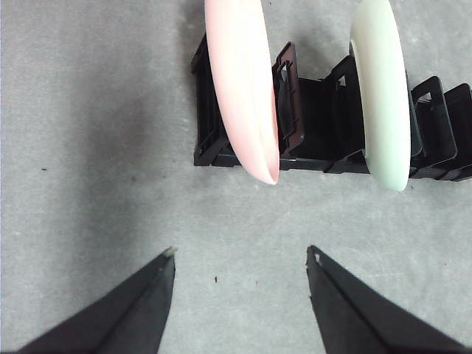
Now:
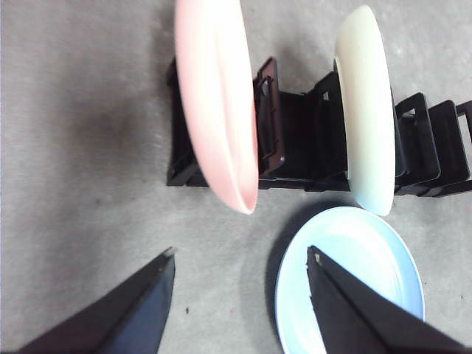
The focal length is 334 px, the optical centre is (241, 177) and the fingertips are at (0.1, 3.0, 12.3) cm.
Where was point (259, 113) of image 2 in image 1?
[278, 98]
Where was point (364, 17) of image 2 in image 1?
[379, 1]
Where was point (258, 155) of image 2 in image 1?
[278, 137]
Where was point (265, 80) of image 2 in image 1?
[284, 65]
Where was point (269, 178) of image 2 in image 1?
[289, 159]
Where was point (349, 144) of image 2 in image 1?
[366, 121]
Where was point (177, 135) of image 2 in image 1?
[202, 118]
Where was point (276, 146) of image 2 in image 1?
[297, 124]
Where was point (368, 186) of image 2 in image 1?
[384, 163]
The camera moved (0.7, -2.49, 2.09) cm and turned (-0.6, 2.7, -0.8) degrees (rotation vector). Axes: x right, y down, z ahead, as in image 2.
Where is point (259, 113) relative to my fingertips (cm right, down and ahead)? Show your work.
Match in image 1: (278, 98)
Lens distortion: small
Corrected for the turn = (278, 98) rotated by (0.6, -2.7, 0.8) degrees = (263, 95)
Shift in y = 95 - 113 = -18 px
Pixels from centre = 95 - 177 = -82 px
Depth = (focal length * move down - pixels from centre * move ahead) / shift = (334 * (-2.49) - (-82) * 2.09) / (-18) = (-831.66 - (-171.38)) / (-18) = -660.28 / (-18) = 36.7 cm
Right of the camera = (x - centre x) * depth / focal length = (259 - 241) * 36.7 / 334 = 2.0 cm
Down from the camera = (y - centre y) * depth / focal length = (113 - 177) * 36.7 / 334 = -7.0 cm
From the fingertips = (right, down, depth) - fingertips = (2.0, -7.0, 36.7) - (0.1, 3.0, 12.3) = (1.9, -10.0, 24.4) cm
Between the fingers? no
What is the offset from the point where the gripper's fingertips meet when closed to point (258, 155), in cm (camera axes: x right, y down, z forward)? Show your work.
Match in image 1: (278, 137)
Lens distortion: small
Corrected for the turn = (278, 137) rotated by (0.6, -2.7, 0.8) degrees = (263, 134)
Shift in y = 134 - 155 = -21 px
Pixels from centre = 134 - 177 = -43 px
Depth = (focal length * move down - pixels from centre * move ahead) / shift = (334 * (-2.49) - (-43) * 2.09) / (-21) = (-831.66 - (-89.87)) / (-21) = -741.79 / (-21) = 35.3 cm
Right of the camera = (x - centre x) * depth / focal length = (258 - 241) * 35.3 / 334 = 1.8 cm
Down from the camera = (y - centre y) * depth / focal length = (155 - 177) * 35.3 / 334 = -2.3 cm
From the fingertips = (right, down, depth) - fingertips = (1.8, -2.3, 35.3) - (0.1, 3.0, 12.3) = (1.7, -5.3, 23.0) cm
Between the fingers? no
